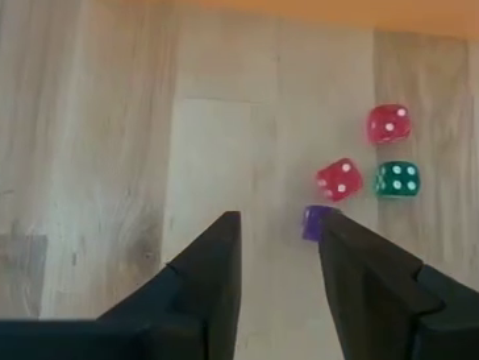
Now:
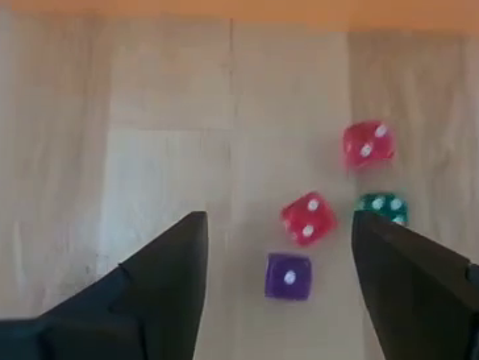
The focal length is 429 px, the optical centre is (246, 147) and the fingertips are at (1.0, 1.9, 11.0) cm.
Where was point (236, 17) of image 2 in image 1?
[283, 12]
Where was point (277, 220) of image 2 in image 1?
[314, 180]
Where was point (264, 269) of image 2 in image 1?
[302, 218]
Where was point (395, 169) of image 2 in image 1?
[410, 144]
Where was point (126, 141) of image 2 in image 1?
[191, 111]
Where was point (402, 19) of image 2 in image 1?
[420, 22]
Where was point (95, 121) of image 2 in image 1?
[163, 93]
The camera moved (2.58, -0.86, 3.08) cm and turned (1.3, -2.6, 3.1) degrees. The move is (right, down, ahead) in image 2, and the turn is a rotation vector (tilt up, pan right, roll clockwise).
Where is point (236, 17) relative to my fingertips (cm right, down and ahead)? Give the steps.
In image 1: (283, 12)
Lens distortion: small
Without the rotation = (283, 12) rotated by (-1.3, 2.6, -3.1) degrees = (295, 20)
Disparity in x = 295 - 236 = 59 px
Pixels from centre = 295 - 246 = 49 px
Depth = (focal length * move right - pixels from centre * move ahead) / disparity = (429 * 2.58 - 49 * 3.08) / 59 = (1106.82 - 150.92) / 59 = 955.9 / 59 = 16.2 cm
Right of the camera = (x - centre x) * depth / focal length = (236 - 246) * 16.2 / 429 = -0.4 cm
Down from the camera = (y - centre y) * depth / focal length = (17 - 147) * 16.2 / 429 = -4.9 cm
From the fingertips = (right, down, depth) - fingertips = (-0.4, -4.9, 16.2) - (1.0, 1.9, 11.0) = (-1.4, -6.8, 5.2) cm
Between the fingers? no
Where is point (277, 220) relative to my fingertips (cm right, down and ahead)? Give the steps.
In image 1: (314, 180)
Lens distortion: small
Without the rotation = (314, 180) rotated by (-1.3, 2.6, -3.1) degrees = (336, 186)
Disparity in x = 336 - 277 = 59 px
Pixels from centre = 336 - 246 = 90 px
Depth = (focal length * move right - pixels from centre * move ahead) / disparity = (429 * 2.58 - 90 * 3.08) / 59 = (1106.82 - 277.2) / 59 = 829.62 / 59 = 14.1 cm
Right of the camera = (x - centre x) * depth / focal length = (277 - 246) * 14.1 / 429 = 1.0 cm
Down from the camera = (y - centre y) * depth / focal length = (220 - 147) * 14.1 / 429 = 2.4 cm
From the fingertips = (right, down, depth) - fingertips = (1.0, 2.4, 14.1) - (1.0, 1.9, 11.0) = (0.0, 0.5, 3.1) cm
Between the fingers? no
